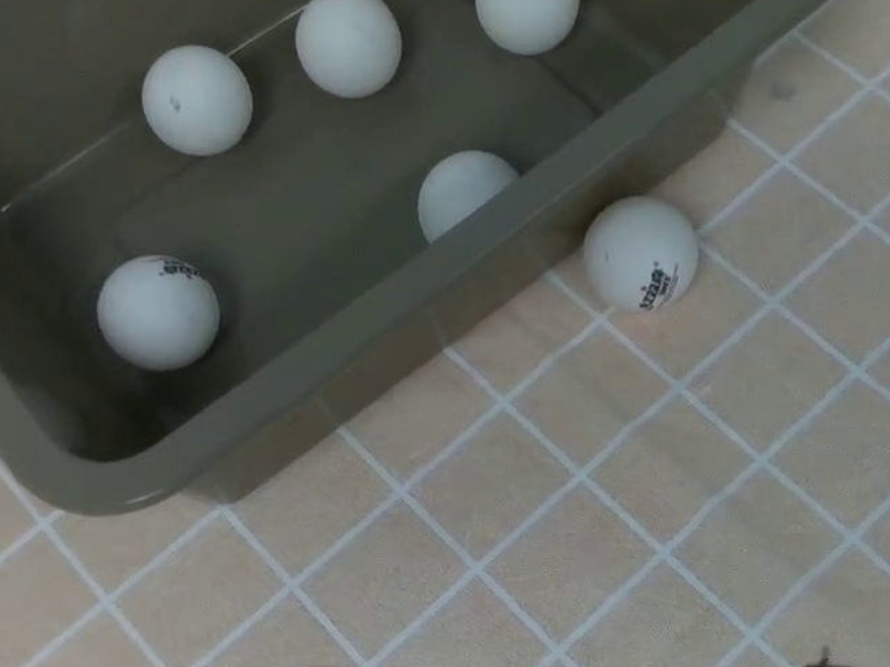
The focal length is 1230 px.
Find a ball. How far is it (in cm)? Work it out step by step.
Location: (195, 98)
Edges: (173, 148), (221, 53)
Size in pixels = √((221 - 173)² + (148 - 53)²) = 106 px
Physical size ≈ 4.0 cm
Depth = focal length · physical size / size in pixels = 1230 · 4.0 / 106 = 46.4 cm
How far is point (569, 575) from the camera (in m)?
0.41
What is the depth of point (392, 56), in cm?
47.4
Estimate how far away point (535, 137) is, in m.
0.48
